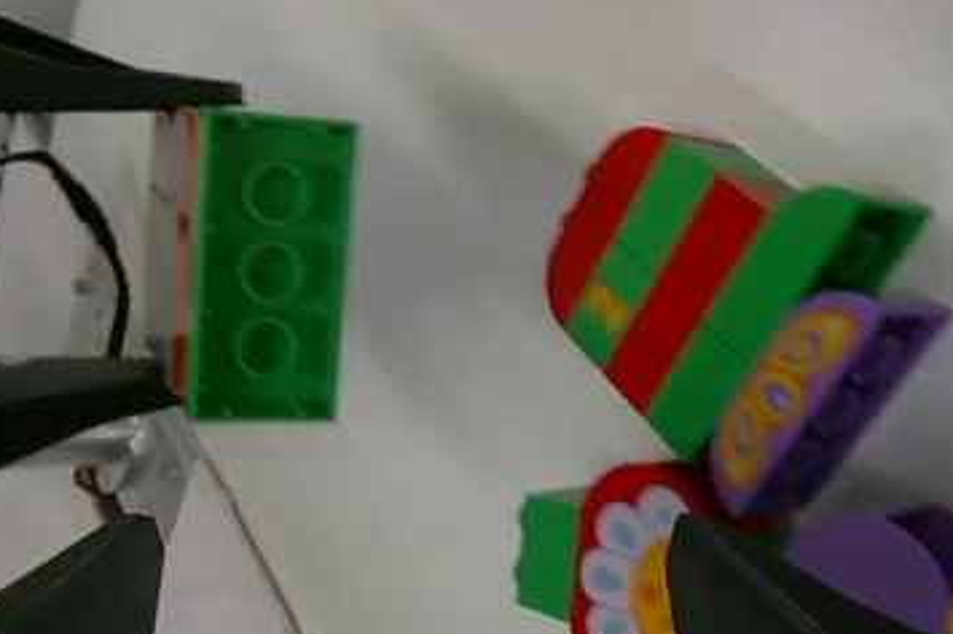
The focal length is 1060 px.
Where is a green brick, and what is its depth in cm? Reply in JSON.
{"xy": [272, 173], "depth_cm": 21.2}
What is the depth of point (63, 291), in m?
0.715
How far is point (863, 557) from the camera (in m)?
0.222
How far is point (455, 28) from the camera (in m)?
0.390
